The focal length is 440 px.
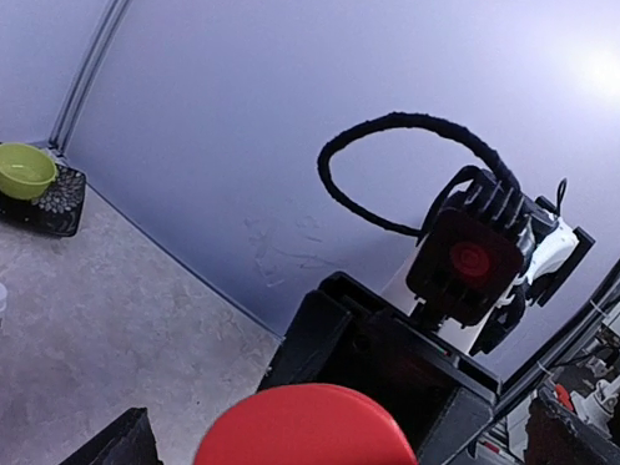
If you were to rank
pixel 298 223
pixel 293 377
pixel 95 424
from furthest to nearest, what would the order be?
pixel 298 223
pixel 95 424
pixel 293 377

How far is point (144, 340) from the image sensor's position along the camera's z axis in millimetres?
550

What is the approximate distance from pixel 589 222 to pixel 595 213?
1.8 centimetres

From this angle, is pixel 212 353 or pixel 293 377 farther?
pixel 212 353

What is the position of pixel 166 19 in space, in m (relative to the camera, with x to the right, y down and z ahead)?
(-0.265, -0.382, 0.706)

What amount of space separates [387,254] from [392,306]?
533 mm

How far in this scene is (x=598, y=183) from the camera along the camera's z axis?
0.603 metres

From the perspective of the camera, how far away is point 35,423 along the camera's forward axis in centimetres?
36.2

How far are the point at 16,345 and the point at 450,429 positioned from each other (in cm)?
47.5

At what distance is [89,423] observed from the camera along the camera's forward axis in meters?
0.403

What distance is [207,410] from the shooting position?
0.518 meters

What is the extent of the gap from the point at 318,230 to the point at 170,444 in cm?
42.4

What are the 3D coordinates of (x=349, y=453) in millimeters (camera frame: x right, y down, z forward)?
(8, 44, 81)

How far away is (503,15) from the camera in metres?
0.571

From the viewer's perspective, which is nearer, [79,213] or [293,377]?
[293,377]

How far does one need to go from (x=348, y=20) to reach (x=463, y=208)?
1.948ft

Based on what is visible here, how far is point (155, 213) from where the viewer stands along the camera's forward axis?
817 millimetres

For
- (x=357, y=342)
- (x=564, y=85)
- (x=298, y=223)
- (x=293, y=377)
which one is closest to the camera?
(x=293, y=377)

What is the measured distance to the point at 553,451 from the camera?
3.05 inches

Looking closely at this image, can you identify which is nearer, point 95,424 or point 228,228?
point 95,424

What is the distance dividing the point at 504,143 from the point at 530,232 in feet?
1.845

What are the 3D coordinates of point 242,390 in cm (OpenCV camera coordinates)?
(-9.6, 22.1, 58.7)

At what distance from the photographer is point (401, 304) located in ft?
0.657
